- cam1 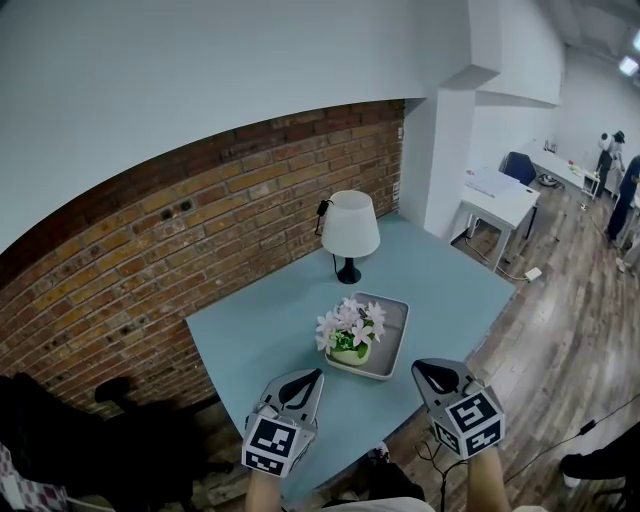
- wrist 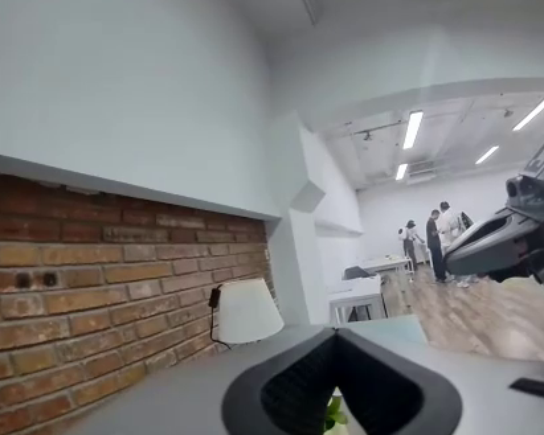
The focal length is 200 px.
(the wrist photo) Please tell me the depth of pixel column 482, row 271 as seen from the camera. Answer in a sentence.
The depth of pixel column 482, row 271 is 119 millimeters.
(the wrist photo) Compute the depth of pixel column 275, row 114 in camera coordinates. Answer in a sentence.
The distance between the lens and pixel column 275, row 114 is 1329 millimeters.
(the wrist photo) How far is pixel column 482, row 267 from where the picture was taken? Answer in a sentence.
From the lens, pixel column 482, row 267 is about 119 millimeters away.
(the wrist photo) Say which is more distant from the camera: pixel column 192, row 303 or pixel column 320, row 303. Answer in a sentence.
Out of pixel column 192, row 303 and pixel column 320, row 303, the one further from the camera is pixel column 320, row 303.
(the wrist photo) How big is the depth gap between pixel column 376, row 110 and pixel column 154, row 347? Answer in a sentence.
Along the optical axis, pixel column 376, row 110 is offset behind pixel column 154, row 347 by 684 millimeters.
